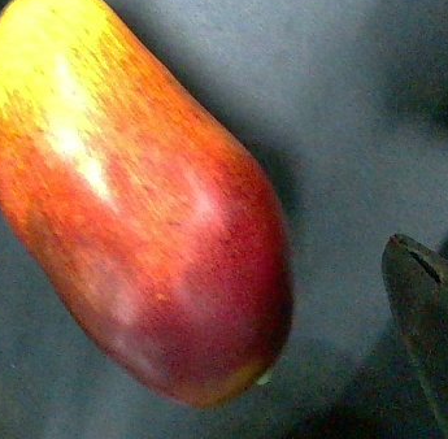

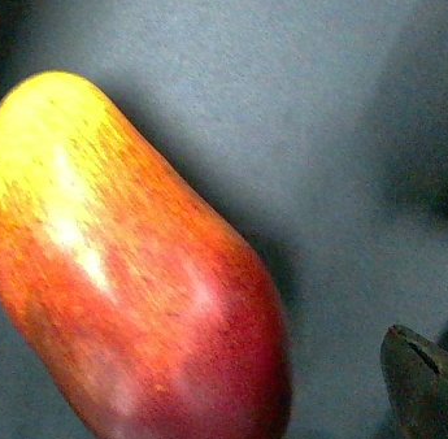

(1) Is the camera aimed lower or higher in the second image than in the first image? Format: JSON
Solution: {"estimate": "higher"}
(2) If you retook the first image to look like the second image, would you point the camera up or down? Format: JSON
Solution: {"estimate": "up"}
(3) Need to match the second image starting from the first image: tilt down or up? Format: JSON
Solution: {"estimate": "up"}
